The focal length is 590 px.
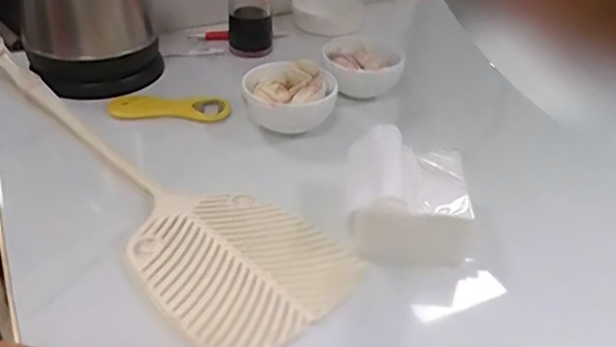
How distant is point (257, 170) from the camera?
0.68 meters

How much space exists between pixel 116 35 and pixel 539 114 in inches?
19.44

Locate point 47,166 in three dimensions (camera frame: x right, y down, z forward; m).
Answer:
(-0.316, -0.009, 0.715)

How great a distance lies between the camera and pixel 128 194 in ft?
2.53

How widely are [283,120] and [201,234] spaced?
0.574ft

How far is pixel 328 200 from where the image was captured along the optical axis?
1.672 ft

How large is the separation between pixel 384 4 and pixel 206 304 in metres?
0.68

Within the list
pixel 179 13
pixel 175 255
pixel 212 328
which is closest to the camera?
pixel 212 328

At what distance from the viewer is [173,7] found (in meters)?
0.75

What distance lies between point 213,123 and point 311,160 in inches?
4.59

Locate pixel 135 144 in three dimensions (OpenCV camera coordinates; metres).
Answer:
(-0.201, -0.033, 0.683)

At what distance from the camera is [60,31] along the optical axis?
656 mm

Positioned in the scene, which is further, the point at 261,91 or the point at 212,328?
the point at 261,91

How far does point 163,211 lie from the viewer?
0.50 metres

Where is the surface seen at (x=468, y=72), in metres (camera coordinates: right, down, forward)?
(0.189, -0.119, 0.694)

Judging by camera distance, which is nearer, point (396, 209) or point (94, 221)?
point (396, 209)

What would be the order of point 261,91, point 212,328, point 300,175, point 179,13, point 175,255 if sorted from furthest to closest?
point 179,13 → point 300,175 → point 261,91 → point 175,255 → point 212,328

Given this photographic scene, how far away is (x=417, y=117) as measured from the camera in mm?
666

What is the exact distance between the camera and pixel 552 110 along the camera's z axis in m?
0.64

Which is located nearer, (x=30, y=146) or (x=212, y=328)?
(x=212, y=328)

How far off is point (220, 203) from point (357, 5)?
523mm

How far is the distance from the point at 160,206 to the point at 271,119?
6.41 inches

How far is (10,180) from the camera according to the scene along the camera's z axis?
72.7 centimetres
